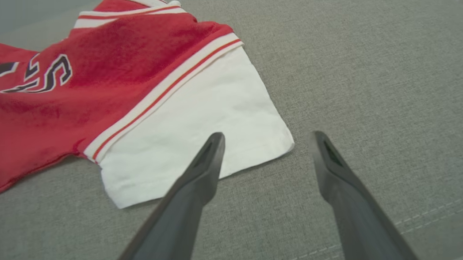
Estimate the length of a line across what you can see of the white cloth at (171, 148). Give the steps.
Real size ≈ 13.5 cm
Endpoints: (104, 185), (268, 96)
Size in pixels = √((268 − 104)² + (185 − 96)²) = 187 px
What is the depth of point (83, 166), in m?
0.170
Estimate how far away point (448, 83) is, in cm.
17.6
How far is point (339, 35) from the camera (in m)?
0.217
